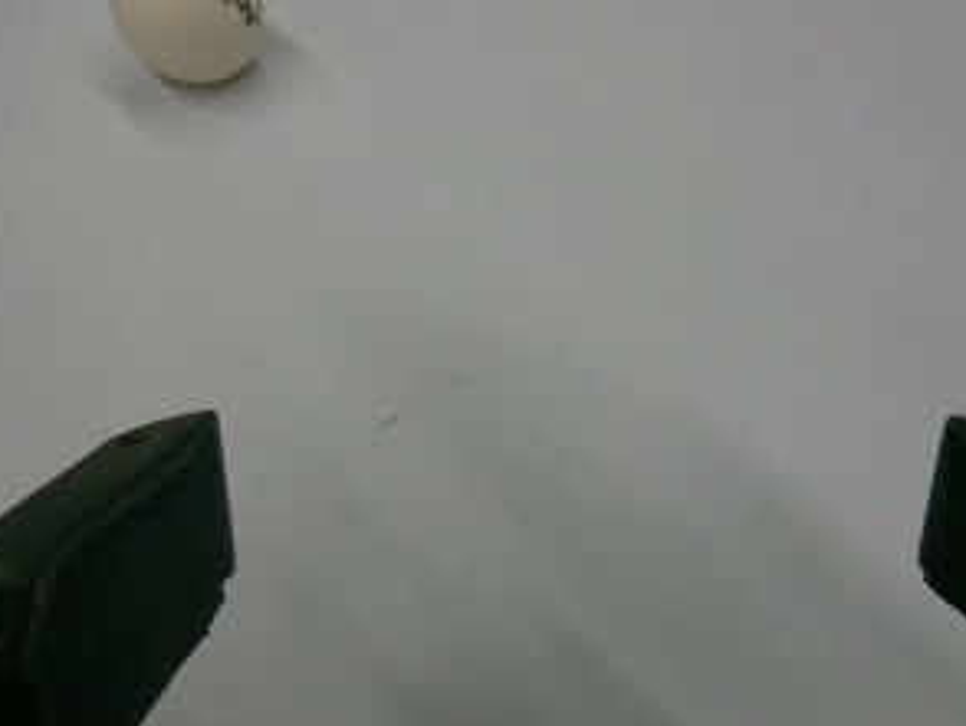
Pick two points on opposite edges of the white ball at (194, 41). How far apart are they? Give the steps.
Physical size ~ 3.4 cm
Opposite edges: (126, 41), (261, 41)
Size in pixels = 261 - 126 = 135 px
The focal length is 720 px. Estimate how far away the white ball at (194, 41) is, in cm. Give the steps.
Distance from the camera = focal length * physical size / size in pixels = 720 * 3.4 / 135 = 18.1 cm
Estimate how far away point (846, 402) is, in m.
0.17
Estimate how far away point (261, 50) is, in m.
0.22
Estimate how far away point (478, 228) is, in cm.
19.1
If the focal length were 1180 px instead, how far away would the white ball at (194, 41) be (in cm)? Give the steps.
Distance from the camera = focal length * physical size / size in pixels = 1180 * 3.4 / 135 = 29.7 cm
